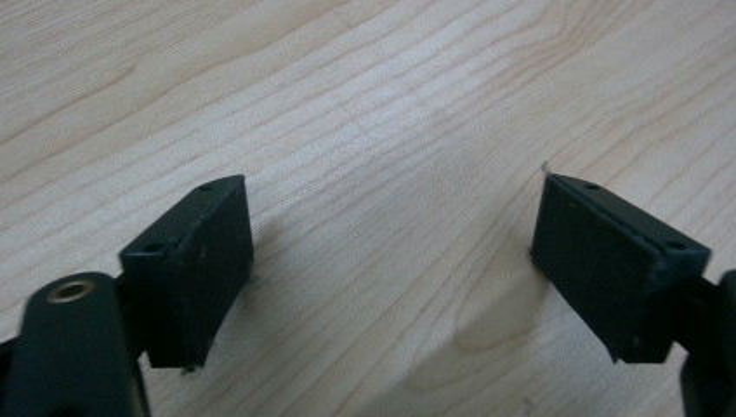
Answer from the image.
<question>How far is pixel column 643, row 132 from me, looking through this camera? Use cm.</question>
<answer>11.8</answer>
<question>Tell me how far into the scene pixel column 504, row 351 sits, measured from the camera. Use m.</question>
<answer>0.094</answer>
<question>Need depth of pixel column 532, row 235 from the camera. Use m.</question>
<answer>0.106</answer>
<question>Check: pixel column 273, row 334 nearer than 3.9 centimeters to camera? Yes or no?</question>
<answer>no</answer>
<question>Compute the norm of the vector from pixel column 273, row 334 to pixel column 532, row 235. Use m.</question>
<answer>0.075</answer>
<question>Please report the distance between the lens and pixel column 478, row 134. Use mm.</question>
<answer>117</answer>
